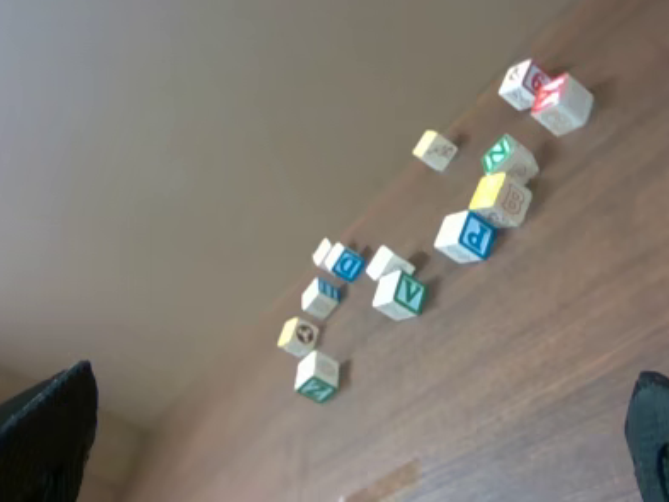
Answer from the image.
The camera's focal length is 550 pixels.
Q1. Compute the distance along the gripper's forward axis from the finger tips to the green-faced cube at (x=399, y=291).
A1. Approximately 312 millimetres

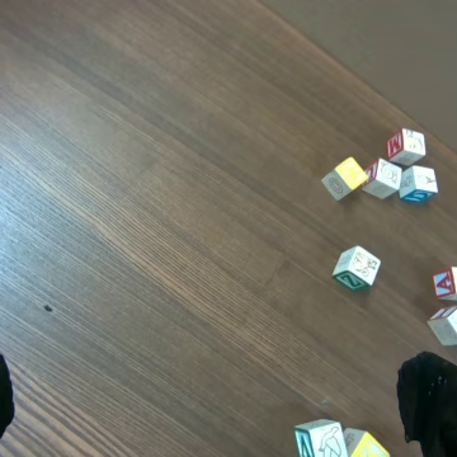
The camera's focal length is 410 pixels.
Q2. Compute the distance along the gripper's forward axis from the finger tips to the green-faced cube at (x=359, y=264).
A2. Approximately 278 millimetres

